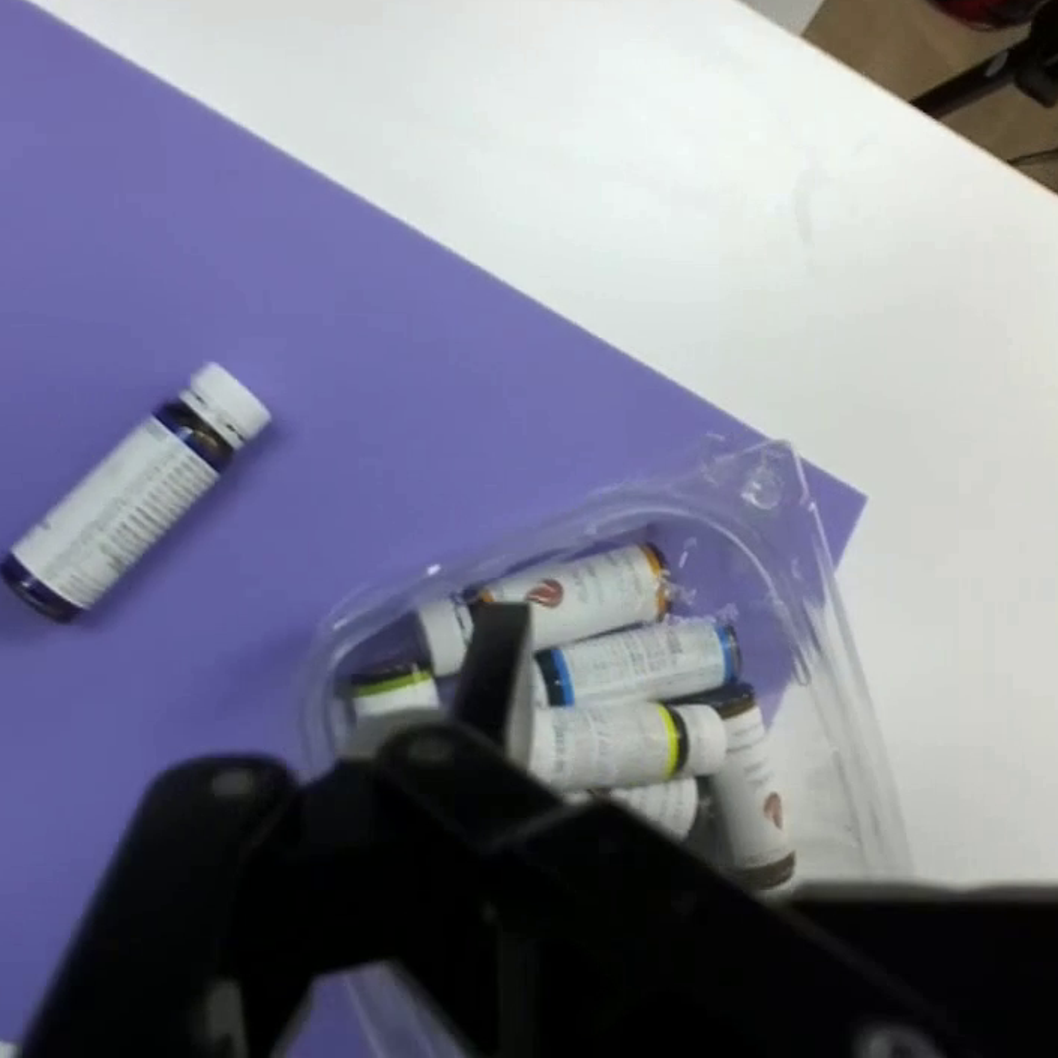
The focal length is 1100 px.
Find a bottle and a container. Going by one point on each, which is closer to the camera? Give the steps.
Bottle: at (165, 462), depth ≈ 29.1 cm
Container: at (725, 515), depth ≈ 37.5 cm
Compare the depths: 29.1 < 37.5
Answer: bottle
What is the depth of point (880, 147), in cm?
39.1
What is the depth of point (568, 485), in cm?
35.5
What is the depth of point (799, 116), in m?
0.379
